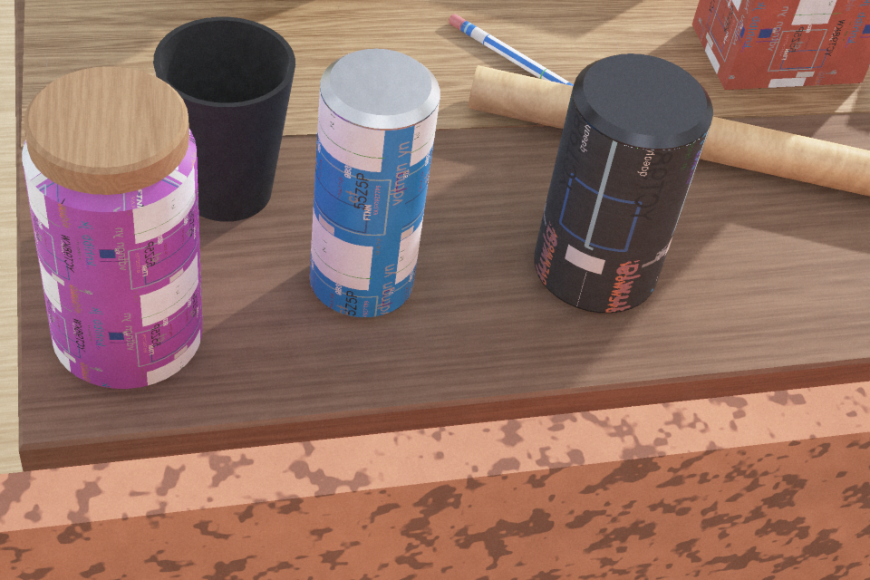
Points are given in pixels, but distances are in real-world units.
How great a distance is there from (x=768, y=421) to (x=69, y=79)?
1.031 ft

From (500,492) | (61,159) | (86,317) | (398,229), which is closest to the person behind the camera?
(500,492)

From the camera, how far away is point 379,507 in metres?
0.424

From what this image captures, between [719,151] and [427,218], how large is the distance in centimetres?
17.3

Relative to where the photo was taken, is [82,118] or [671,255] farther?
[671,255]

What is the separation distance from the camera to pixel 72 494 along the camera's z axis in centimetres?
40.3

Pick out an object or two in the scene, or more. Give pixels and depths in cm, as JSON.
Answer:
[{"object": "cup", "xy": [233, 129], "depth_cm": 65.9}, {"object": "pen", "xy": [505, 50], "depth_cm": 82.5}]

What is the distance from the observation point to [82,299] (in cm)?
58.8

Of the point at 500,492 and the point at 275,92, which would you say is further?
the point at 275,92

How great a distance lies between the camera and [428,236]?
72.6cm

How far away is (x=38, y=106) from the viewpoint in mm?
553

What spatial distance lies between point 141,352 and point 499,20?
35.4cm

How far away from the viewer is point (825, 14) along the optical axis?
800 millimetres

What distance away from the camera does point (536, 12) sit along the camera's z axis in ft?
2.835

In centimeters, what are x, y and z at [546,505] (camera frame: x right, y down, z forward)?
(3.6, 7.0, 44.4)

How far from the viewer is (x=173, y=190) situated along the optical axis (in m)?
0.557

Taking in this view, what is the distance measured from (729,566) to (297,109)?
391 millimetres

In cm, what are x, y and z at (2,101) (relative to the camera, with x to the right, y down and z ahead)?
(-65.0, -28.4, 205.3)
